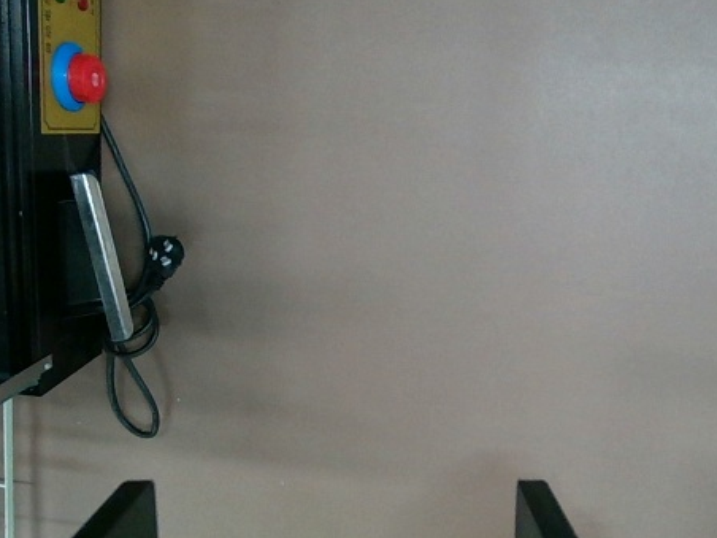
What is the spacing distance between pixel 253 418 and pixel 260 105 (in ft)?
1.060

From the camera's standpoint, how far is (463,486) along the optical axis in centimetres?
65.5

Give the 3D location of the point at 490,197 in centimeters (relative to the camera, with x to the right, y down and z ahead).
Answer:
(12.7, -6.8, 58.3)

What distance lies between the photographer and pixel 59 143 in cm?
53.0

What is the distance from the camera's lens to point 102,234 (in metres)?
0.531

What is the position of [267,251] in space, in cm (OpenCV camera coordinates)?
(-9.0, -1.7, 62.1)

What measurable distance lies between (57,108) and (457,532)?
57.0 cm

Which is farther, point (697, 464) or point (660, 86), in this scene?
point (697, 464)

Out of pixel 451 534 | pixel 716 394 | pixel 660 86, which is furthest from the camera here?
pixel 451 534

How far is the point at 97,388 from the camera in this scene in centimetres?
67.8

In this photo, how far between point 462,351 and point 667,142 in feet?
0.920

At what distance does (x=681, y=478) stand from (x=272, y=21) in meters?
0.617

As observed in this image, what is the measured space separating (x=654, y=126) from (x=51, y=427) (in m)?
0.697

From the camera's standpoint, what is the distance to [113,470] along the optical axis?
2.353 feet

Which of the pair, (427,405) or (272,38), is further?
(427,405)

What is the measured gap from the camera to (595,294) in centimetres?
59.3

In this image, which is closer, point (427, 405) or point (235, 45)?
point (235, 45)

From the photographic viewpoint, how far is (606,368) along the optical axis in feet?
1.997

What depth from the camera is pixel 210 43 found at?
581 mm

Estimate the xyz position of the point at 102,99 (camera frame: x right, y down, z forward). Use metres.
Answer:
(-0.237, -0.158, 0.588)

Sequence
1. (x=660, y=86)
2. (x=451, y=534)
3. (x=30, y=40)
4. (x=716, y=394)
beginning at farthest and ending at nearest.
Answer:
(x=451, y=534) → (x=716, y=394) → (x=660, y=86) → (x=30, y=40)

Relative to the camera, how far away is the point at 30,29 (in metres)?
0.475

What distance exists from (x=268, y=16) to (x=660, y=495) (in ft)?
2.053
